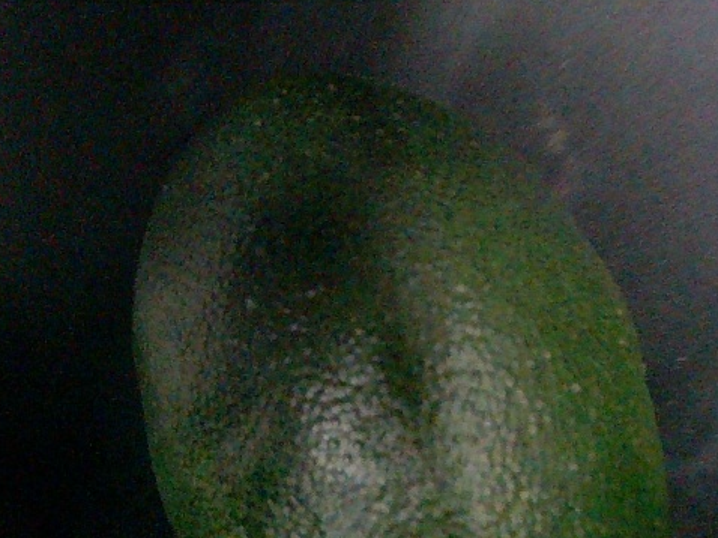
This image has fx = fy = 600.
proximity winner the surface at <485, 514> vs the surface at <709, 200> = the surface at <485, 514>
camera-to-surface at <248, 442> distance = 5.9 centimeters
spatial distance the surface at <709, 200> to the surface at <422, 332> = 5.8 centimeters
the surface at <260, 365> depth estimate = 6.0 centimeters
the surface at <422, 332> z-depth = 5.6 centimeters
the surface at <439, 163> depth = 6.2 centimeters
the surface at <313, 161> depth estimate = 6.2 centimeters
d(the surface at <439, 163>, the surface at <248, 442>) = 3.4 centimeters
